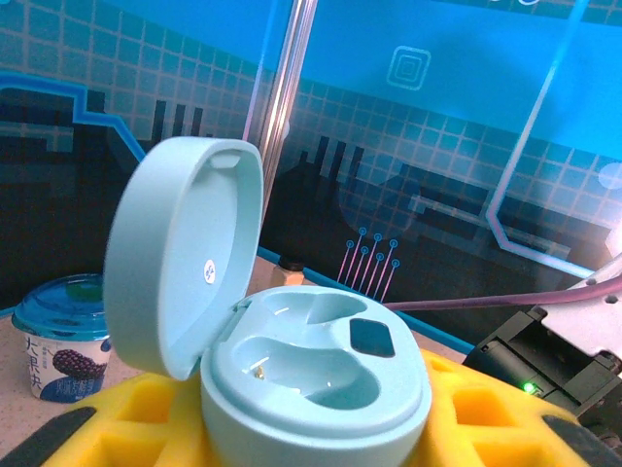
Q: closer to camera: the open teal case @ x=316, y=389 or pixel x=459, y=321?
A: the open teal case @ x=316, y=389
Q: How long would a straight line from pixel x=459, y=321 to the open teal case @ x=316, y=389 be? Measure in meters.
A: 0.789m
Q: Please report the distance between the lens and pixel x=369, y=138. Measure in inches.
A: 31.5in
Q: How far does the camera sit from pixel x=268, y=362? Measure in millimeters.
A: 68mm
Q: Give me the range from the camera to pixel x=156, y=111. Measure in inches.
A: 24.0in
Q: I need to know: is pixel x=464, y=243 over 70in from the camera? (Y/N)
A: N
